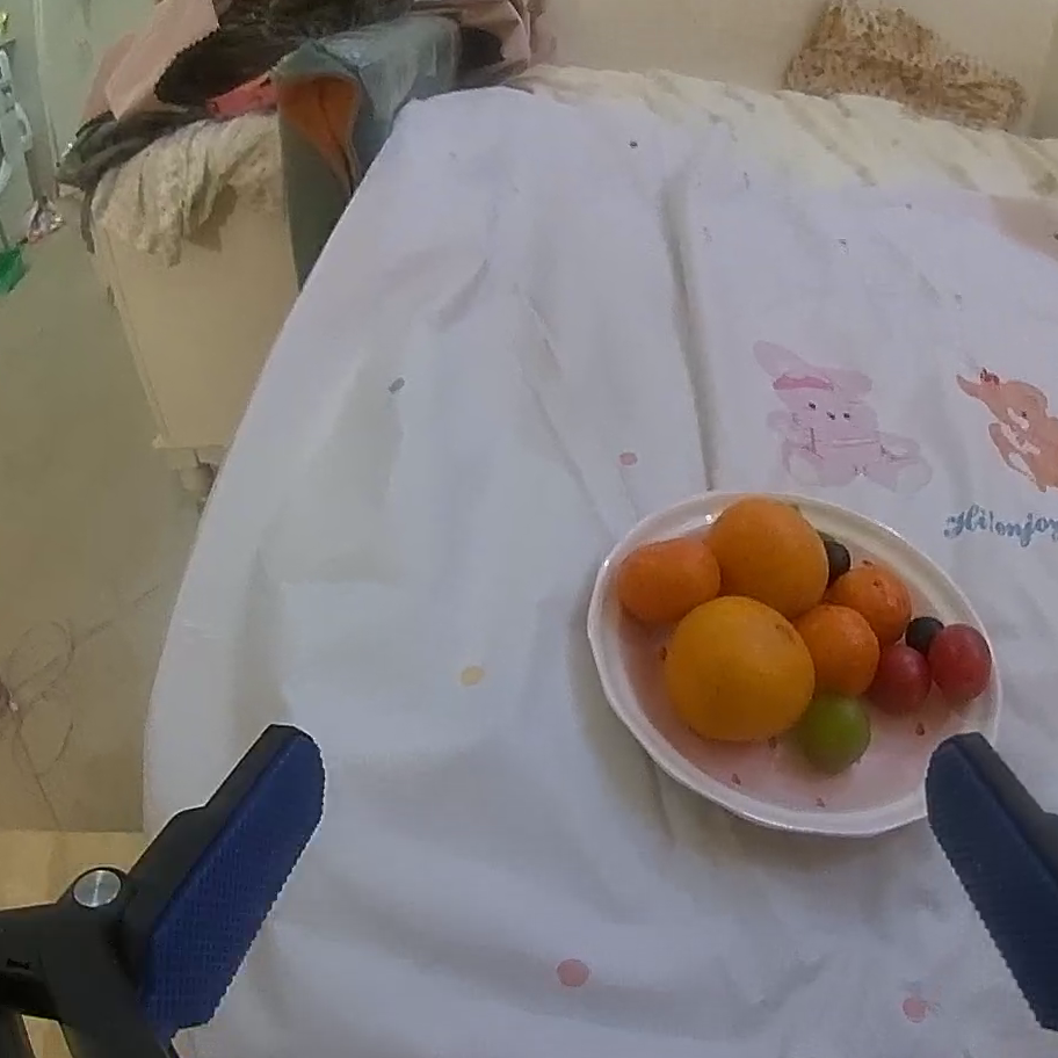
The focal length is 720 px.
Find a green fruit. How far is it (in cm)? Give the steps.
Location: (834, 731)
Endpoints: (812, 765), (856, 699)
Apparent span = sqrt((856 - 812)**2 + (765 - 699)**2) = 79 px
Physical span ~ 3.3 cm
Depth = focal length * physical span / apparent span = 720 * 3.3 / 79 = 30.1 cm
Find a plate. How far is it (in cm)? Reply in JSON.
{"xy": [763, 783], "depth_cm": 27.7}
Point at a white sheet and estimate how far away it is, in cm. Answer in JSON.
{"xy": [537, 333], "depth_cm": 47.9}
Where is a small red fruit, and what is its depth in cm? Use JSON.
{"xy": [963, 658], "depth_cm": 29.8}
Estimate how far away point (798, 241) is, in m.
0.653
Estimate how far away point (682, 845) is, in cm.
25.4
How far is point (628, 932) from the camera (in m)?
0.223
